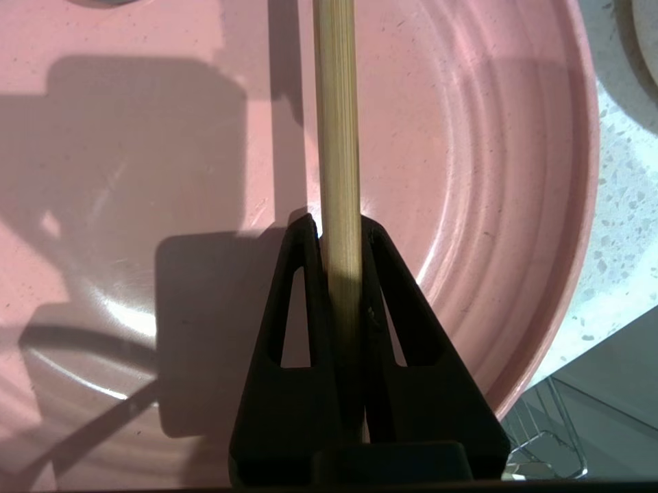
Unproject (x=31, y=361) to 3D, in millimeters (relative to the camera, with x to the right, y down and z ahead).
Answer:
(-87, 34, 123)

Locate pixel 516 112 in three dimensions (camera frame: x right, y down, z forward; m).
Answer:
(0.058, -0.042, 0.142)

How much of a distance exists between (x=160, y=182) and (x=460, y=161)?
0.096 metres

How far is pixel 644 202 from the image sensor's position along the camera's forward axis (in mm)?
171

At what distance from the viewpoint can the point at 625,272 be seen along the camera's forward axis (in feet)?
0.553

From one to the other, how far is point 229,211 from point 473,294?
8.0 centimetres

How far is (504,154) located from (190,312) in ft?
0.361

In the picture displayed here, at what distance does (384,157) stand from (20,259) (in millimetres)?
114

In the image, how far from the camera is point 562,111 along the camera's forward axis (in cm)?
13.4

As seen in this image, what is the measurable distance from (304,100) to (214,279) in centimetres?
6.1

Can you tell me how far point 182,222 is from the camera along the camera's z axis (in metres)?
0.132

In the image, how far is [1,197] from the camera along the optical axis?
0.396ft

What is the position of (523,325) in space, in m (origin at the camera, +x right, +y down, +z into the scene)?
(0.058, 0.024, 0.135)

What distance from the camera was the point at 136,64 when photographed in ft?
0.426

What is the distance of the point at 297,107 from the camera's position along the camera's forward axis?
13.4 cm

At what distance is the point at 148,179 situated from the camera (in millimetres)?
131

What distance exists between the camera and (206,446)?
0.440ft

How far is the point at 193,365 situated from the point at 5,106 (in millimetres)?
94

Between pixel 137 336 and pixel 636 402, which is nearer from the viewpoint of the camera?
pixel 137 336

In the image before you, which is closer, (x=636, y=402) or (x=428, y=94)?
(x=428, y=94)

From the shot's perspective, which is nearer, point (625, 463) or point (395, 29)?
point (395, 29)
